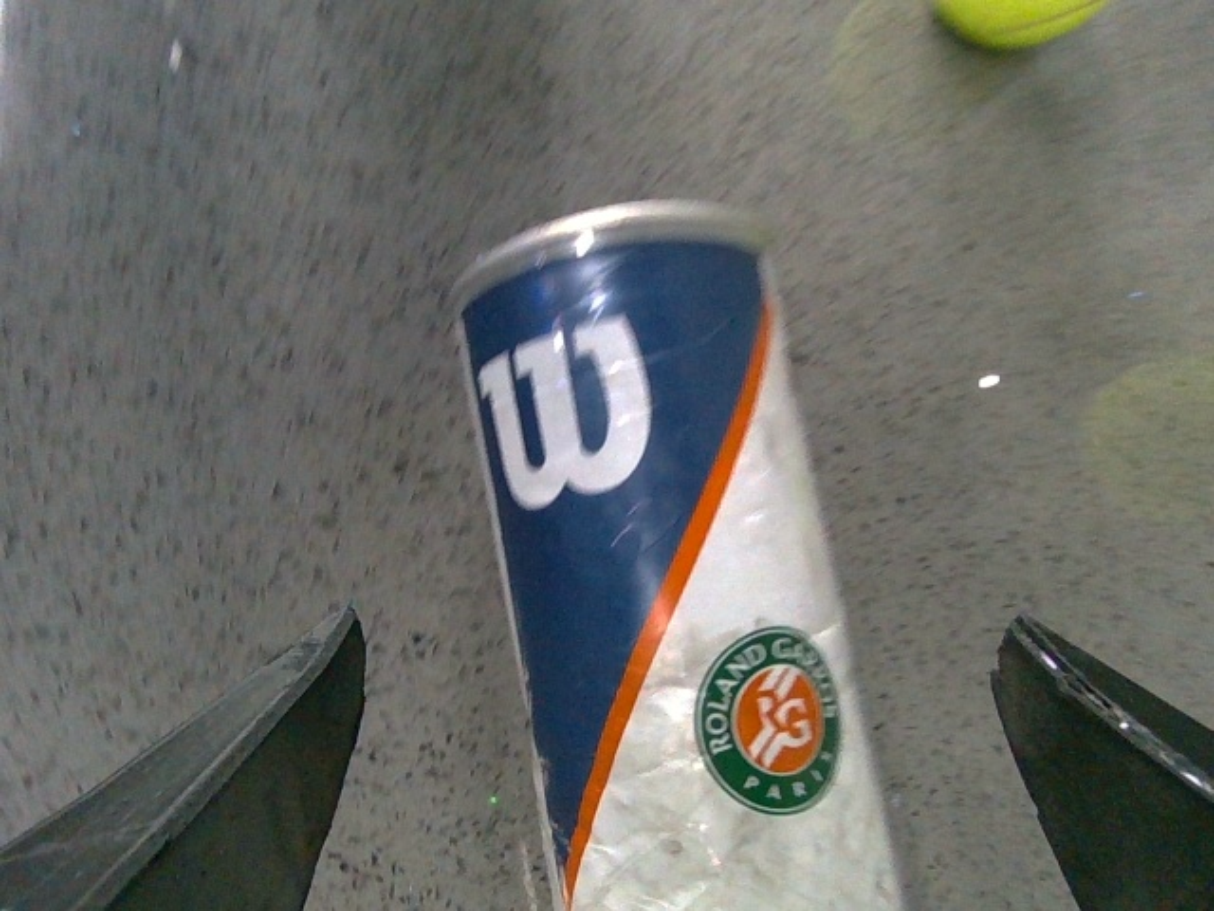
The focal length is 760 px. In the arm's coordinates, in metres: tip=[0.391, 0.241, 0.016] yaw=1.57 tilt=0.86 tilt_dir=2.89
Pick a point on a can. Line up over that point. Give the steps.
Can: pixel (706, 779)
Spot straight below the gripper: (621, 643)
Gap right in the image ≈ 0.014 m
Gap up in the image ≈ -0.020 m
Image right, in the arm's axes = (cos(yaw), sin(yaw)) = (cos(1.57), sin(1.57)) = (0.001, 1.000)
Image up, in the arm's axes = (-sin(yaw), cos(yaw)) = (-1.000, 0.001)
Move = gap right × image right + gap up × image up = 0.014 × (0.001, 1.000) + (-0.020) × (-1.000, 0.001) = (0.020, 0.014) m
New position = tip + move = (0.391, 0.241) + (0.020, 0.014) = (0.411, 0.255) m
Length of the move = √(0.020² + 0.014²) = 0.024 m
Lined up to begin with (within 0.02 m)? 0.024 ≥ 0.02, so no
